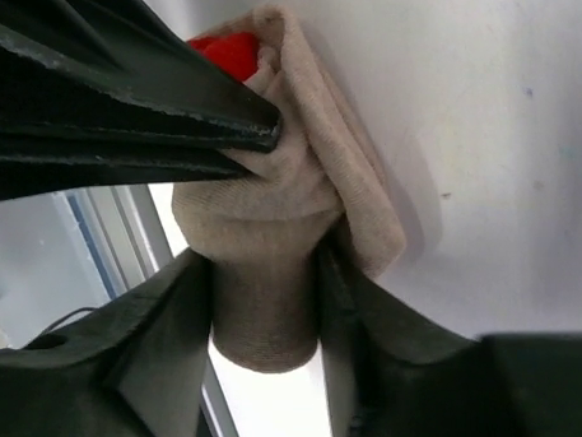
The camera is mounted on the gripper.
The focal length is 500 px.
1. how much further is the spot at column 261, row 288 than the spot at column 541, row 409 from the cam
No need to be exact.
96 millimetres.
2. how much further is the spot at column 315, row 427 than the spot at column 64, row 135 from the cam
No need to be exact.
142 millimetres.
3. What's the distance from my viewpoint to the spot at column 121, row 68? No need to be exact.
84 millimetres.
